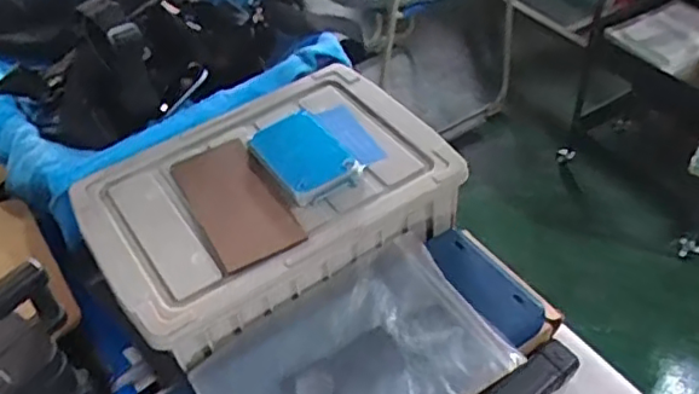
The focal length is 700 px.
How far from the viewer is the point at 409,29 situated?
2.138m

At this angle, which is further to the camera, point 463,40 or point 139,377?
point 463,40

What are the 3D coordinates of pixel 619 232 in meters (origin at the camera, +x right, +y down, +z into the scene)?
(0.678, 0.089, 1.762)

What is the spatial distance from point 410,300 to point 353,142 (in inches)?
6.11

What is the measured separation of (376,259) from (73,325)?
262 millimetres

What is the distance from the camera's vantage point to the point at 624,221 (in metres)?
1.774

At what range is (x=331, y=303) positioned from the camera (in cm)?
57.3

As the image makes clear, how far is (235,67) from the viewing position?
0.795 meters

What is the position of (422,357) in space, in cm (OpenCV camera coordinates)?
(5.5, 12.0, 52.6)

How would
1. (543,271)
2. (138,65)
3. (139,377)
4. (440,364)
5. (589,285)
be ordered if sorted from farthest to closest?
(543,271)
(589,285)
(138,65)
(139,377)
(440,364)

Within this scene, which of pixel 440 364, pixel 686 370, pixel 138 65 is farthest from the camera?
pixel 686 370

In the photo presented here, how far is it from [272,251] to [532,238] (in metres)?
1.415

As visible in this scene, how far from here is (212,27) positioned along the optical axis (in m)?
0.793

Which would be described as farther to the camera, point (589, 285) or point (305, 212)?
point (589, 285)

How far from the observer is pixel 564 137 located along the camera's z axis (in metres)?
1.995

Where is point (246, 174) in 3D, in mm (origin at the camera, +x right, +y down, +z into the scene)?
(-91, -20, 616)

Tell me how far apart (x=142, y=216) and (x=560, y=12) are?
2277 millimetres

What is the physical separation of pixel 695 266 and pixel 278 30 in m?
1.288

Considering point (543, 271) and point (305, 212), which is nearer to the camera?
point (305, 212)

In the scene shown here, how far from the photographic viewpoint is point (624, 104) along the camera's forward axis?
180.8 centimetres

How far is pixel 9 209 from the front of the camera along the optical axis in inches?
26.44

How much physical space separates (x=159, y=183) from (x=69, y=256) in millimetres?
114

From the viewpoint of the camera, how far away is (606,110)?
73.06 inches
